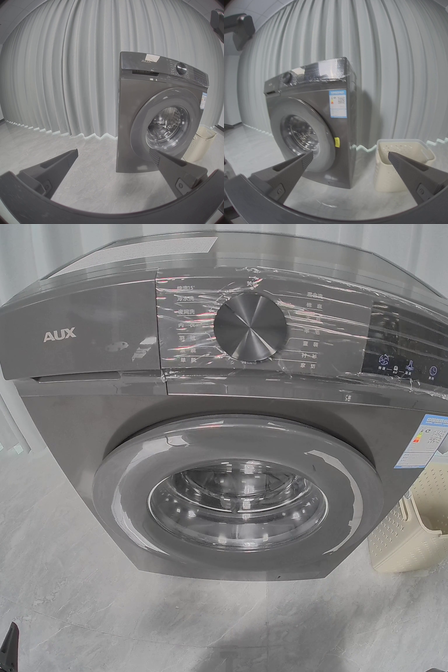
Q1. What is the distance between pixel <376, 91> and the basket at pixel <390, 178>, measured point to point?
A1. about 73.4 cm

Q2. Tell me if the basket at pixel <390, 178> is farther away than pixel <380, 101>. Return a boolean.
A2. false

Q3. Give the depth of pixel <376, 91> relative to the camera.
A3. about 71.5 cm

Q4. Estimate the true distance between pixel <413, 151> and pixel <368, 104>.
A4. about 60.6 cm

